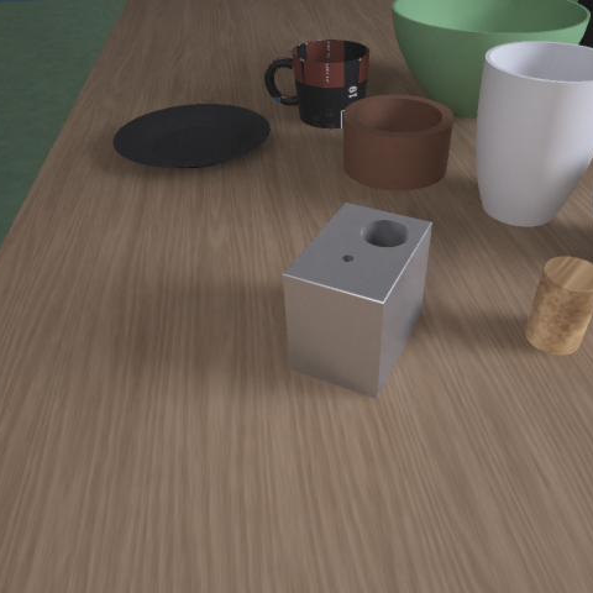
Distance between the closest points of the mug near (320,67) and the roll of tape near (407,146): 2 inches
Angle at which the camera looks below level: 40°
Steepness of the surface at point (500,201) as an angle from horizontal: 74°
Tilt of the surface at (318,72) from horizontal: 87°
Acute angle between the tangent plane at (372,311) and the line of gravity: 0°
